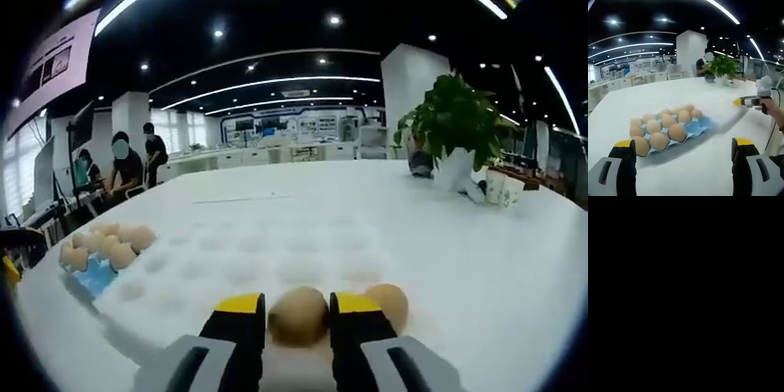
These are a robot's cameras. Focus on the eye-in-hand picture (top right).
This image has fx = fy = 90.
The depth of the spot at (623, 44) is 2.97 m.
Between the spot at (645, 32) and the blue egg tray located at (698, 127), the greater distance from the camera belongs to the spot at (645, 32).
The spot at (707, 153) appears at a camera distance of 0.18 m.
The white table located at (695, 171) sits 0.13 m from the camera.
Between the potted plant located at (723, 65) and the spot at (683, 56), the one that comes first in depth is the potted plant located at (723, 65).
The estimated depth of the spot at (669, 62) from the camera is 5.29 m.
